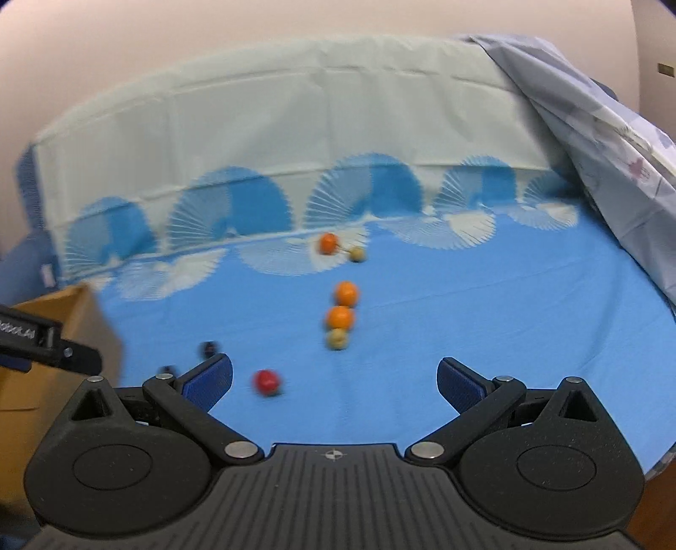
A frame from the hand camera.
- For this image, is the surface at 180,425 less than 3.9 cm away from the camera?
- Nope
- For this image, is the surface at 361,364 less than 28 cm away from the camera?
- Nope
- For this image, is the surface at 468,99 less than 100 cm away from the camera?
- Yep
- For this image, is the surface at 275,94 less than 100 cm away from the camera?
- Yep
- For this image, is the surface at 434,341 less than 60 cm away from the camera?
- Yep
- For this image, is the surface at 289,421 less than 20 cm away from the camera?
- Nope
